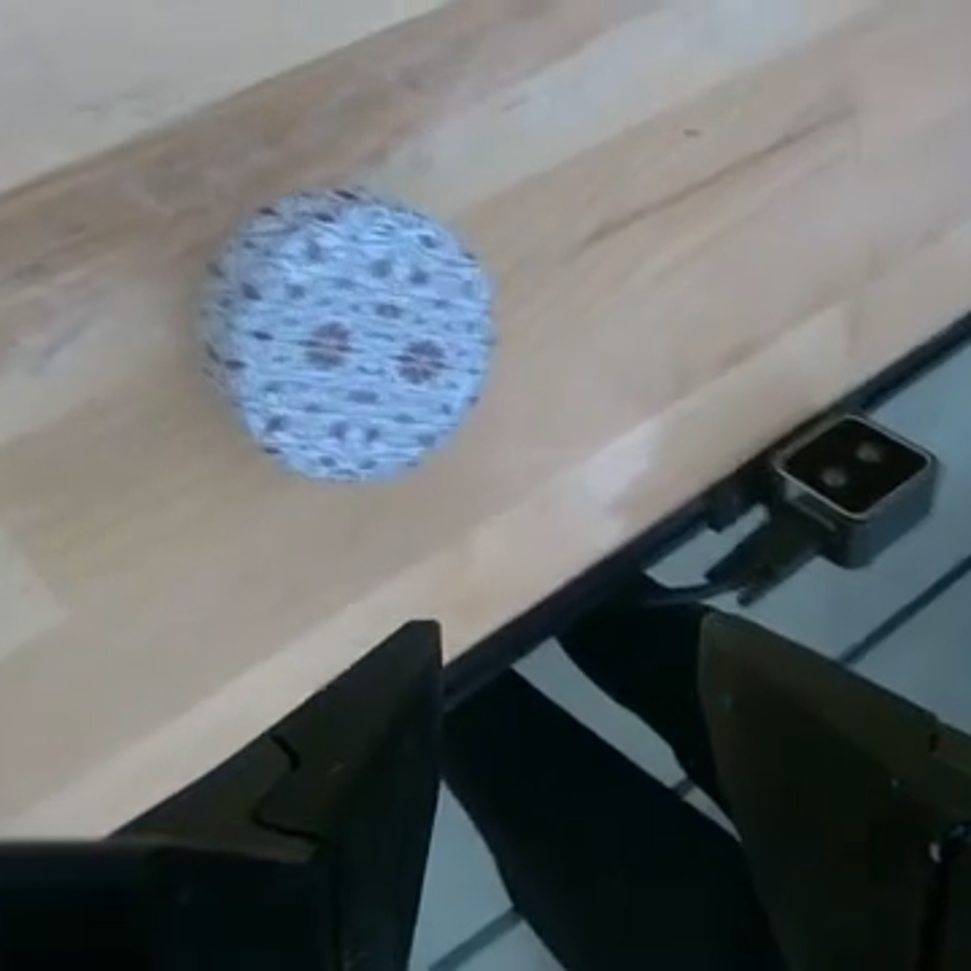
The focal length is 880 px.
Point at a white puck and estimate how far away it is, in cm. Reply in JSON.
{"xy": [349, 335], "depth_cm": 17.6}
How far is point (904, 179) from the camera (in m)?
0.31
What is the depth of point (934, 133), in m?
0.31
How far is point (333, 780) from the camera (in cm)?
6.6
